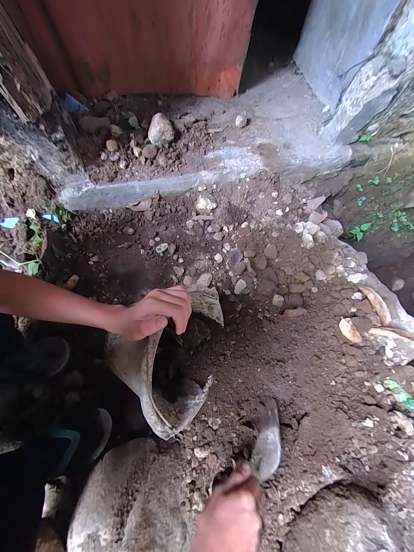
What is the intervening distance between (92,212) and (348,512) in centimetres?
83.8

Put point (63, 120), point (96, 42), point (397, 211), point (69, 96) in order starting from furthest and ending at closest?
point (397, 211) > point (96, 42) > point (69, 96) > point (63, 120)

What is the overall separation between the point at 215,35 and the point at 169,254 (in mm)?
733

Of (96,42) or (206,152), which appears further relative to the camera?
(96,42)

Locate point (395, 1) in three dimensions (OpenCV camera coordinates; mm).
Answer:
(426, -621, 451)

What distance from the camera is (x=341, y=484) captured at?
1.154 ft

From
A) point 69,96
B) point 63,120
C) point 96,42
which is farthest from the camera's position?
point 96,42

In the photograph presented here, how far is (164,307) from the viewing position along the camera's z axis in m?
0.284

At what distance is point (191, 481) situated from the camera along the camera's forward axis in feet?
1.213

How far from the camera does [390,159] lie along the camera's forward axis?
668mm

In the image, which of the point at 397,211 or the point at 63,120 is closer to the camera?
the point at 63,120

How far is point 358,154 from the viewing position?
635 mm

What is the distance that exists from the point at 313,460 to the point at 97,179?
793 mm

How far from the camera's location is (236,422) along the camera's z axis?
0.418 meters

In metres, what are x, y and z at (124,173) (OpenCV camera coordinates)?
(-0.222, -0.277, 0.540)

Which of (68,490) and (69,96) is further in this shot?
(69,96)

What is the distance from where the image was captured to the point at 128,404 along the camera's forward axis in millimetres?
487

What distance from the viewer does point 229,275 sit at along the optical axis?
0.545 meters

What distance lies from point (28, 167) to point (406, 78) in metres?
0.928

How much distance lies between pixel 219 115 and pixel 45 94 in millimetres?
484

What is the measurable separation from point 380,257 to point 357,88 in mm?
934

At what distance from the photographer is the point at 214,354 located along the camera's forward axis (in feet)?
1.498

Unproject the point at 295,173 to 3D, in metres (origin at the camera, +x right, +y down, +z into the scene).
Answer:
(0.275, -0.320, 0.623)
